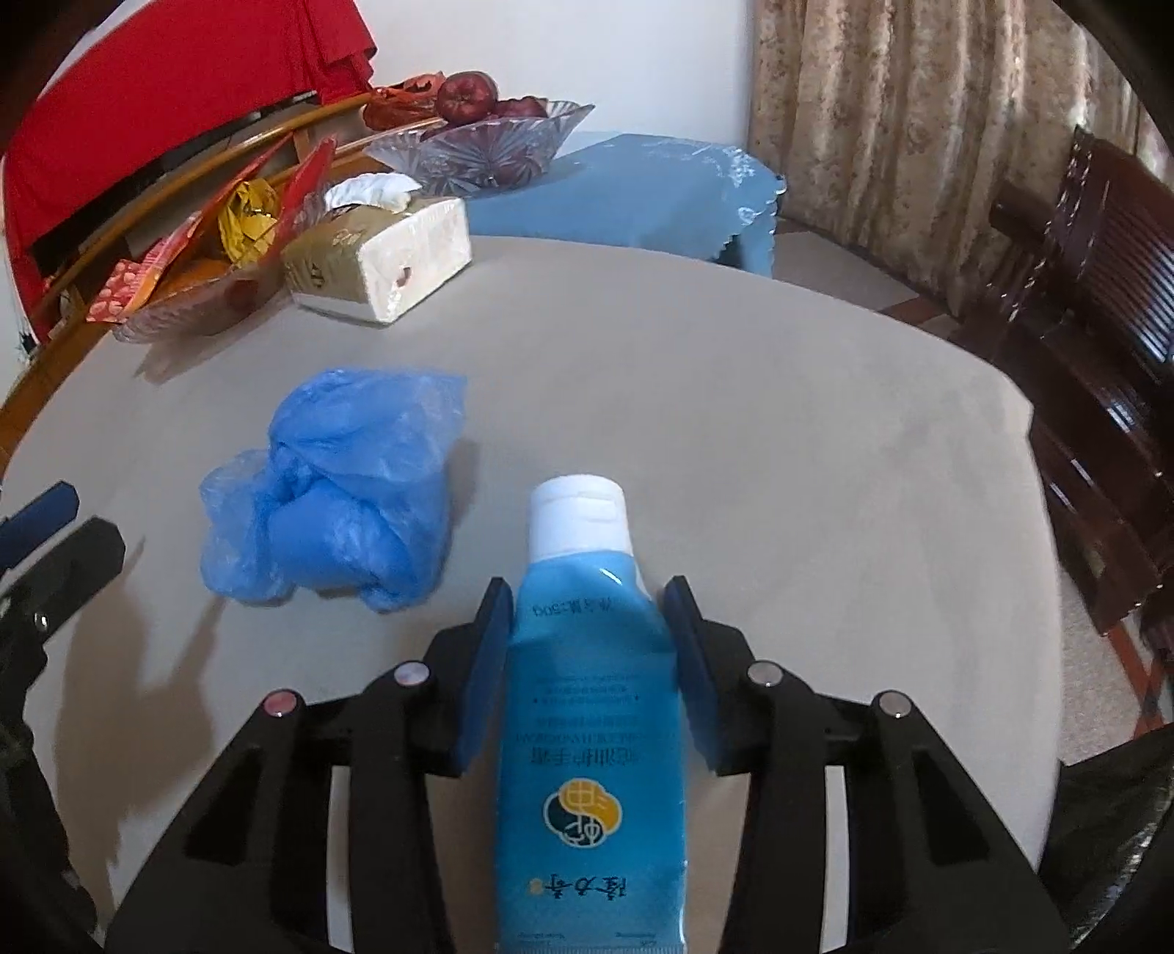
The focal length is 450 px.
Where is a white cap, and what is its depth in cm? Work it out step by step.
Location: (577, 514)
Edge pixels: (529, 521), (625, 512)
Apparent size = √((625 − 529)² + (521 − 512)²) = 96 px
Actual size ≈ 2.6 cm
Depth = focal length × actual size ÷ apparent size = 450 × 2.6 ÷ 96 = 12.2 cm
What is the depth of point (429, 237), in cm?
23.5
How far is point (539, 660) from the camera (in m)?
0.098
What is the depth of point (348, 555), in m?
0.113
